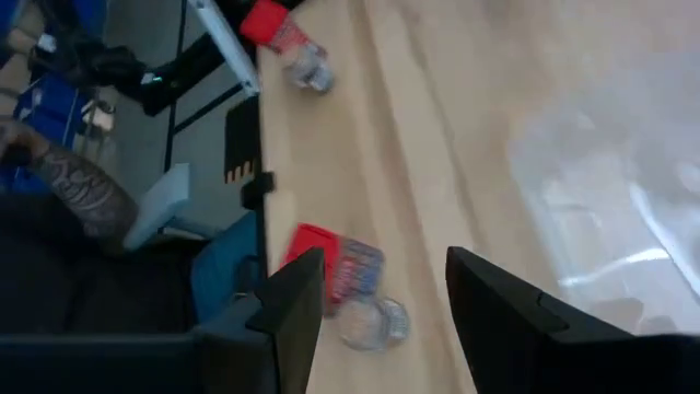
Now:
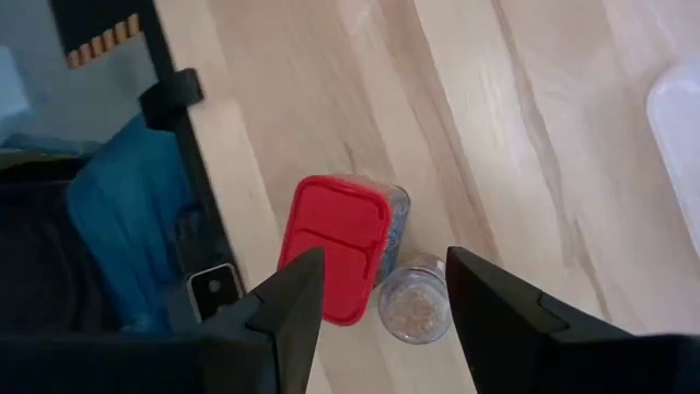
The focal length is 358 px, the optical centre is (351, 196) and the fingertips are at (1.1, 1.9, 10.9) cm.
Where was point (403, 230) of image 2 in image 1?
[376, 281]
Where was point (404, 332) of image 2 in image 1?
[353, 342]
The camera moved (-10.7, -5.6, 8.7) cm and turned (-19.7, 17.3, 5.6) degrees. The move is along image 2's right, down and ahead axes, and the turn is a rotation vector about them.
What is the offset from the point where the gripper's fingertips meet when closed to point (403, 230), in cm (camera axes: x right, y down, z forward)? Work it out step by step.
In image 1: (376, 281)
Lens distortion: small
Corrected for the turn = (376, 281) rotated by (19.7, -17.3, -5.6) degrees = (268, 159)
Parallax in x = 268 − 403 = -135 px
Pixels from centre = 268 − 351 = -83 px
Depth = (focal length × move right − pixels from centre × move ahead) ÷ parallax = (358 × (-10.7) − (-83) × 8.7) ÷ (-135) = (-3830.6 − (-722.1)) ÷ (-135) = -3108.5 ÷ (-135) = 23.0 cm
Right of the camera = (x − centre x) × depth ÷ focal length = (403 − 351) × 23.0 ÷ 358 = 3.3 cm
Down from the camera = (y − centre y) × depth ÷ focal length = (230 − 196) × 23.0 ÷ 358 = 2.2 cm
Offset = (right, down, depth) − fingertips = (3.3, 2.2, 23.0) − (1.1, 1.9, 10.9) = (2.2, 0.3, 12.1) cm
Is that point where the fingertips would close? no
